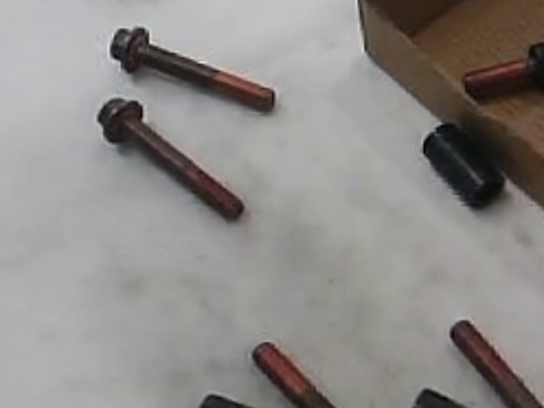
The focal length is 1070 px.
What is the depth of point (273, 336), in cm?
40.0
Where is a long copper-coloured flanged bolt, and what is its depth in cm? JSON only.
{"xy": [132, 49], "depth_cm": 46.0}
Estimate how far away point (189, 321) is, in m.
0.41
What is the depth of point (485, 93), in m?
0.45
